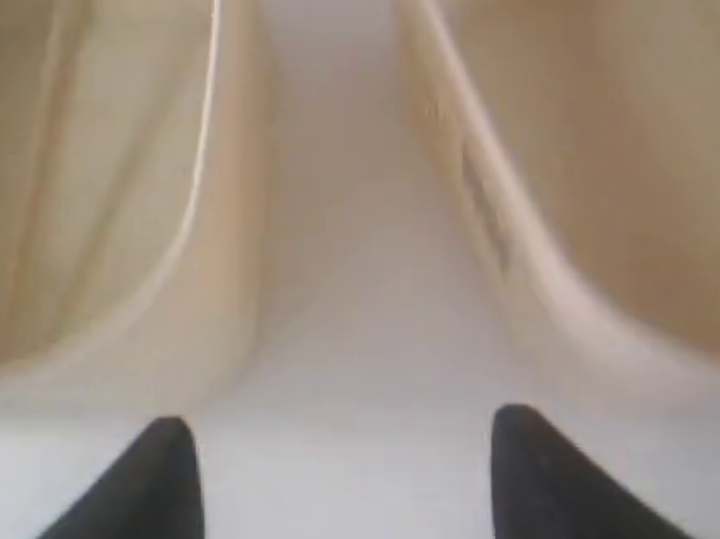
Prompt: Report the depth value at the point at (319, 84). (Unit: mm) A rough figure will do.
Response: 419 mm.

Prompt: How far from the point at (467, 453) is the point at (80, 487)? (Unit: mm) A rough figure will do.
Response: 160 mm.

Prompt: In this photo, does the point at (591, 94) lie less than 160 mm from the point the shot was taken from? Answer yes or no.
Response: No.

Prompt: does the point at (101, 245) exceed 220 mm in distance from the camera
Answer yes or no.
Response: Yes.

